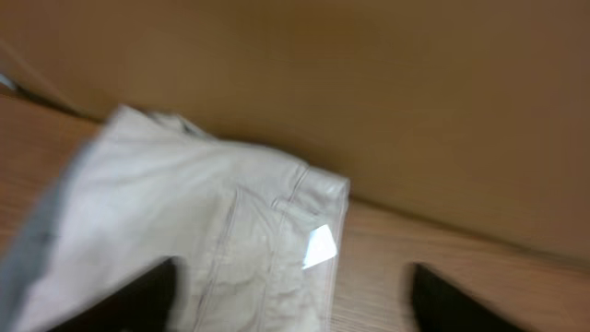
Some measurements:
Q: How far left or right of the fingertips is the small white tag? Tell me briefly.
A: Estimate: 1.2 in right.
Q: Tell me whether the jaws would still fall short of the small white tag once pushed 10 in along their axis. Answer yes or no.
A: No
